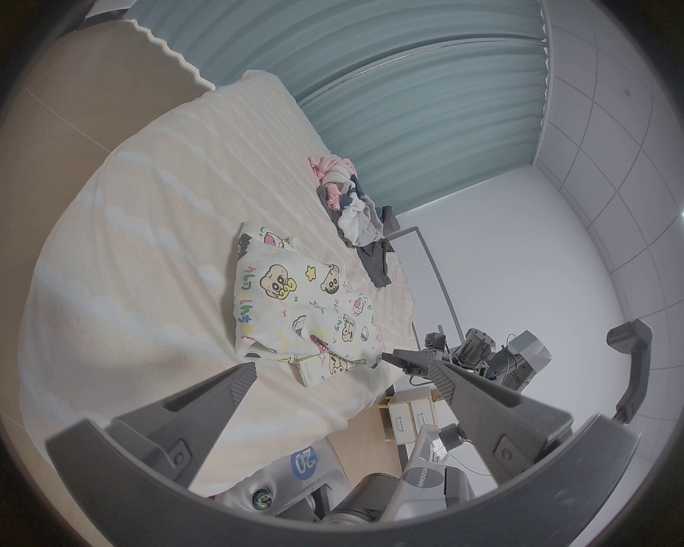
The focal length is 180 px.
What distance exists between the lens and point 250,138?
31.8 cm

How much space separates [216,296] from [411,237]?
2.215 m

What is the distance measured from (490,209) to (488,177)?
524 mm

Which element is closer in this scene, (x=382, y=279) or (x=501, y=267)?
(x=382, y=279)

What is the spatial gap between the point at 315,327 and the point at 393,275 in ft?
4.519

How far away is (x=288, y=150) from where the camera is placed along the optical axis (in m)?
0.494

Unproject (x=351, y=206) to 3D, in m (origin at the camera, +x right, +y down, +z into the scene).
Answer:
(0.033, -0.227, 0.600)

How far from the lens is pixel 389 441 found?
1.262 meters

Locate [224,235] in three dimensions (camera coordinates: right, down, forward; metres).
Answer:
(-0.142, -0.046, 0.198)

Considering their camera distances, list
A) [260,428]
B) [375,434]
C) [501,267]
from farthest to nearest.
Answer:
[501,267] → [375,434] → [260,428]

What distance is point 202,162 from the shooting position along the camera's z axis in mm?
191

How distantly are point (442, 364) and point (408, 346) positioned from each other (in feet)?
3.848

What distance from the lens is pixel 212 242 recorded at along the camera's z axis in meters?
0.179

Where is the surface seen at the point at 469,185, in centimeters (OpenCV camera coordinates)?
(166.1, -115.5, 196.2)

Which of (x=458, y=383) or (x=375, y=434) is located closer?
(x=458, y=383)

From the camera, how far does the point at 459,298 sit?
1.659m

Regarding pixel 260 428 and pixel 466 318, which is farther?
pixel 466 318

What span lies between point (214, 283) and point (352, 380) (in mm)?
302

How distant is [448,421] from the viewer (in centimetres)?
127.4

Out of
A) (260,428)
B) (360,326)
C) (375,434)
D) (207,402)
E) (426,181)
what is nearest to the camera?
(207,402)

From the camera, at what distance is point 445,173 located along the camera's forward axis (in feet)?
5.855

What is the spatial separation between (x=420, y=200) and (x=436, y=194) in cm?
22.5

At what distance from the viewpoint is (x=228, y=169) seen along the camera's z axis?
0.775 ft
